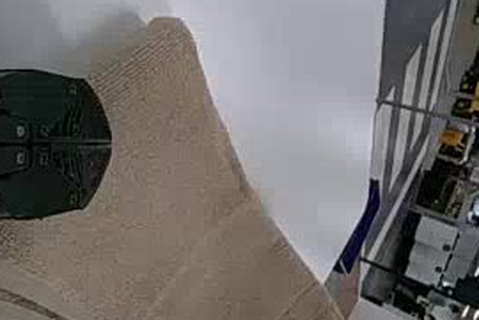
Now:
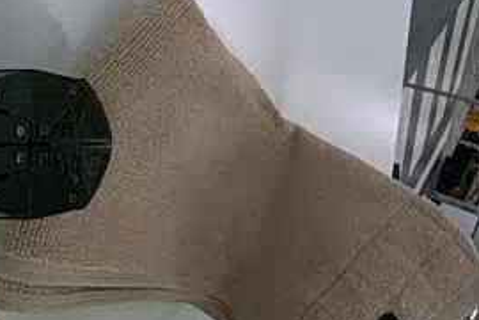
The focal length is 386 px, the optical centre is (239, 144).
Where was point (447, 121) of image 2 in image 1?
[425, 136]
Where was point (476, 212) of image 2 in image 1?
[455, 224]
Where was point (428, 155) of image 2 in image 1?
[408, 169]
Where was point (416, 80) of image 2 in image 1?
[393, 97]
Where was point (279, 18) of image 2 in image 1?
[256, 55]
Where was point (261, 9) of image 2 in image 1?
[239, 48]
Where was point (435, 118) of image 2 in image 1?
[413, 133]
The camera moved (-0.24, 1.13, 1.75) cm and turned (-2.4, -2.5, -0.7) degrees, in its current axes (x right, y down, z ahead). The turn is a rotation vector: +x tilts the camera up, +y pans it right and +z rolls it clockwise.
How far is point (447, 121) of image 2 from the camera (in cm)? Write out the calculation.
Same point in image 1: (425, 136)
Lens distortion: small
Without the rotation = (425, 136) rotated by (2.4, 2.5, 0.7) degrees = (447, 122)
Parallax in y = 122 - 121 = 1 px, too small to triangulate
Estimated depth ≈ 643.7 cm
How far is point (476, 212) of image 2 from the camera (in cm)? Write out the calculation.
Same point in image 1: (455, 224)
Lens distortion: small
Without the rotation = (455, 224) rotated by (2.4, 2.5, 0.7) degrees = (475, 212)
Parallax in x = 475 - 476 = -1 px, too small to triangulate
Estimated depth ≈ 770.9 cm
